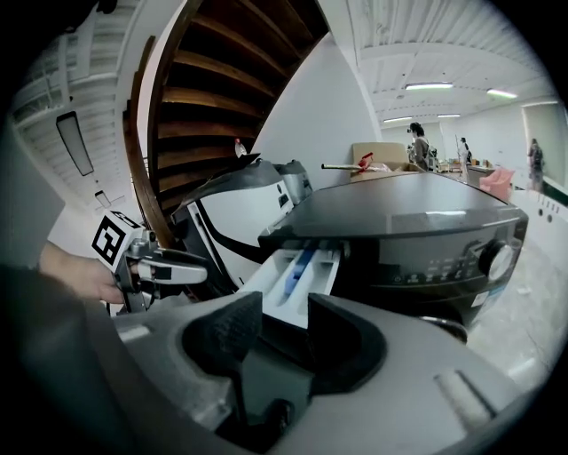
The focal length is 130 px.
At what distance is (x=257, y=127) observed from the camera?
4.912ft

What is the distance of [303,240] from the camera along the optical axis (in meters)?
0.247

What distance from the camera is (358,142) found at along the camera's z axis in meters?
1.220

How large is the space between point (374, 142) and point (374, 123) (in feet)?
1.046

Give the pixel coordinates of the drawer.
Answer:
(297,270)

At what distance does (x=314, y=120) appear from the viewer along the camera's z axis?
127.0 cm

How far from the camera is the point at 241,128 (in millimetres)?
1373

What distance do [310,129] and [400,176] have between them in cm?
127.2

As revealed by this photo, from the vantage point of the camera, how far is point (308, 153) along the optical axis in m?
1.488

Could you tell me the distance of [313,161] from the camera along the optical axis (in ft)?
4.953

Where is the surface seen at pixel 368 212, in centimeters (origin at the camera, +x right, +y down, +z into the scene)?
(17.8, -2.9, 25.3)

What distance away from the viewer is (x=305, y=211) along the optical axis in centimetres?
41.0

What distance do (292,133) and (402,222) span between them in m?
1.679

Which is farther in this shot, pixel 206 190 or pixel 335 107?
pixel 335 107

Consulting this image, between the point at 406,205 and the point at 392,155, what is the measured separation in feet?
4.346

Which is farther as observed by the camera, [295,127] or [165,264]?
[295,127]

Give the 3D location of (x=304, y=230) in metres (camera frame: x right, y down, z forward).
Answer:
(0.043, 0.009, 0.274)

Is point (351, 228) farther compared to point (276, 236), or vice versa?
point (276, 236)
